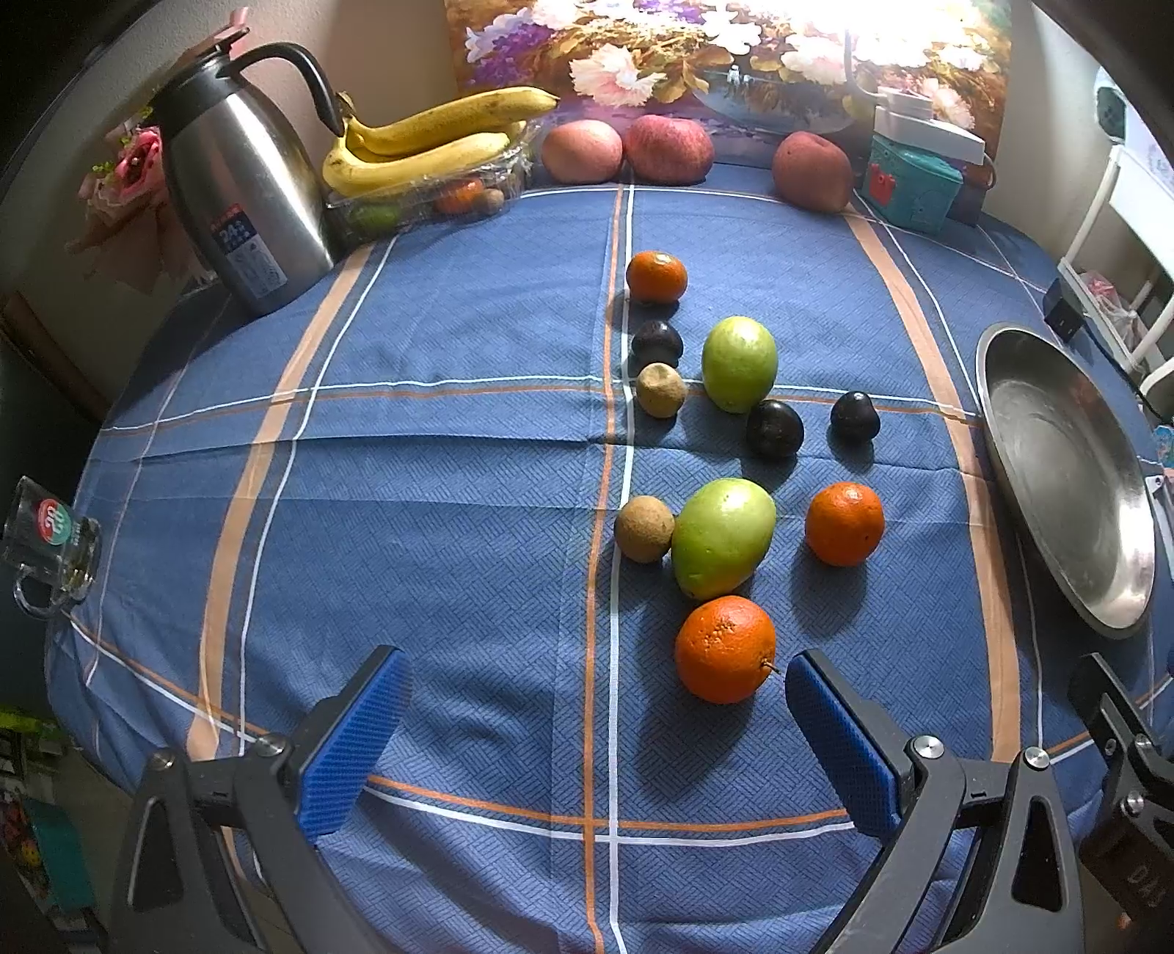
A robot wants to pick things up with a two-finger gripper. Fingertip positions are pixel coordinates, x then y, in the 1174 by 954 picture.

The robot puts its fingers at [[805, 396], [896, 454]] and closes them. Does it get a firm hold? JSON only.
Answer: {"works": true}

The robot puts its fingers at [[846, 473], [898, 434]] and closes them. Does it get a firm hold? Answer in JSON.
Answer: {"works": false, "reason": "slips"}

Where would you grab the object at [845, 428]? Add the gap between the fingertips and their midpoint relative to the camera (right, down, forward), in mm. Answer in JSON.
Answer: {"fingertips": [[814, 396], [887, 454]], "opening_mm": 49, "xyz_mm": [134, -47, 204]}

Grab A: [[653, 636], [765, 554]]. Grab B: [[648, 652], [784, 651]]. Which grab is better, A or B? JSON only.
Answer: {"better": "B", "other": "finger_hits_object"}

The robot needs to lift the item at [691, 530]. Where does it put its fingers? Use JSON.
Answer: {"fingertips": [[640, 591], [780, 595]]}

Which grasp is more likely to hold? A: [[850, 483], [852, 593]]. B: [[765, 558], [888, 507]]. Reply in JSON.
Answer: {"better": "A", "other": "blocked"}

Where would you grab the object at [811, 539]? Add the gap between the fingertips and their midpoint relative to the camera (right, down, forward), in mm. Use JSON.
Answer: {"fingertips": [[795, 483], [874, 582]], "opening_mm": 58, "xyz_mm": [108, 7, 180]}

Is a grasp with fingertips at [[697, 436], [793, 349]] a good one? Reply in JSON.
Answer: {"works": true}

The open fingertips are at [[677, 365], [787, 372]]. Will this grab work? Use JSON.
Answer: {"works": true}

